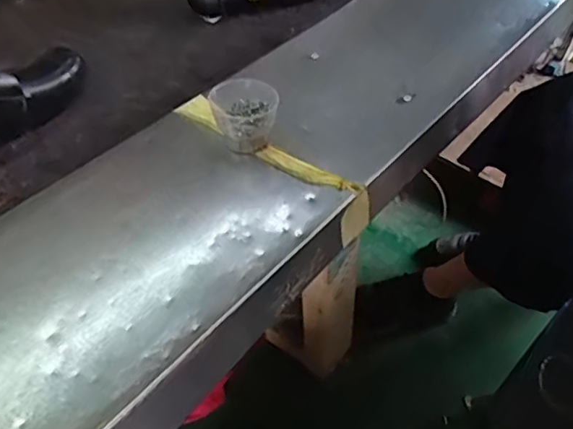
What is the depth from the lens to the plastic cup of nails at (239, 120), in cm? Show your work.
Edge pixels: (243, 77), (243, 154)
True span across the view ≈ 7.5 cm
Span in the image = 154 - 77 = 77 px
Focal length ≈ 580 px
Depth = focal length * true span / span in the image = 580 * 7.5 / 77 = 56.5 cm
